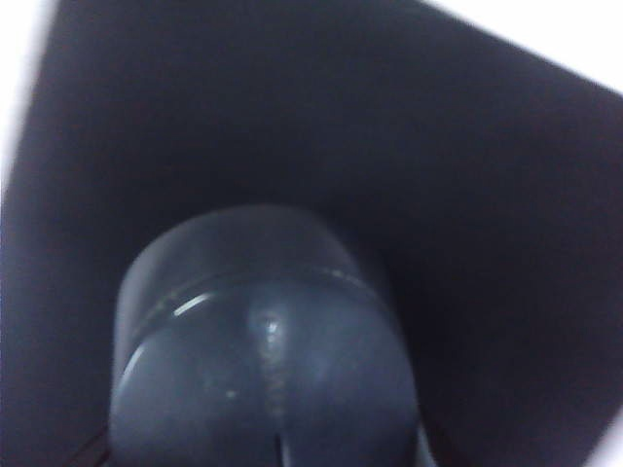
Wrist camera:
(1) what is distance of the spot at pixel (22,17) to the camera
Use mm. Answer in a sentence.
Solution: The z-distance from the camera to the spot at pixel (22,17) is 118mm.
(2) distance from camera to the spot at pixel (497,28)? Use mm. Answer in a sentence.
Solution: The spot at pixel (497,28) appears at a camera distance of 104mm.
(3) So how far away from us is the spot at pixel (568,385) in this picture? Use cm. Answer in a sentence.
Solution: The distance from the camera to the spot at pixel (568,385) is 11.5cm.
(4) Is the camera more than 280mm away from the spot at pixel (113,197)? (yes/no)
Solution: No.
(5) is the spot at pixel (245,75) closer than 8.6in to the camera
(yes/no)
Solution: Yes.
